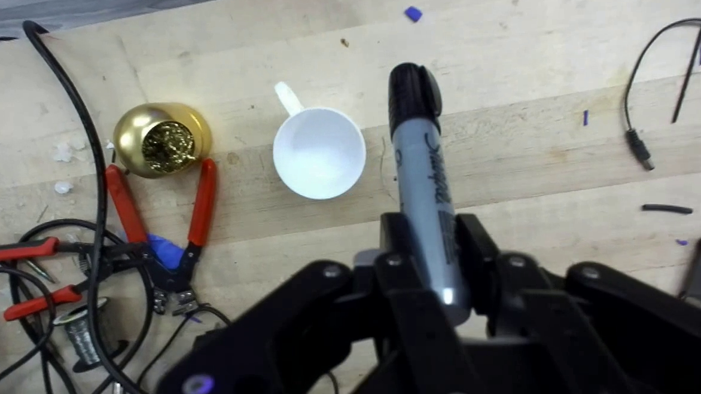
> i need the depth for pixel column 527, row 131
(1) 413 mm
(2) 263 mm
(1) 413 mm
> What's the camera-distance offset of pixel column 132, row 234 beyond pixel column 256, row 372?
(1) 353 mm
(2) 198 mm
(1) 353 mm
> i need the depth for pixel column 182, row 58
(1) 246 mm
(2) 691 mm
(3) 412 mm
(3) 412 mm
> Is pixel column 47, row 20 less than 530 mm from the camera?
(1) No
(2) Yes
(1) No
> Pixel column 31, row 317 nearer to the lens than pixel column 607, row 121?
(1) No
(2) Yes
(1) No
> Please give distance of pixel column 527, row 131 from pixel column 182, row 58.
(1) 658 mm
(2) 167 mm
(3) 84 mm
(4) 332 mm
(4) 332 mm
